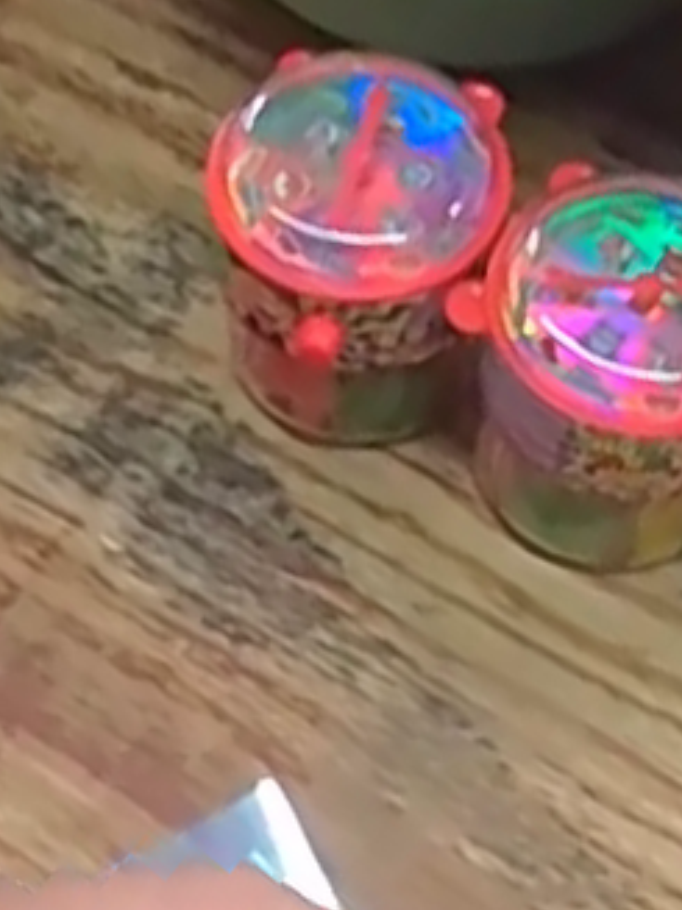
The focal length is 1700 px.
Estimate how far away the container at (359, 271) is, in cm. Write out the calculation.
Edges: (357, 52), (357, 446)
Physical size: about 9.0 cm
Apparent size = 446 - 52 = 394 px
Distance from the camera = focal length * physical size / apparent size = 1700 * 9.0 / 394 = 38.8 cm
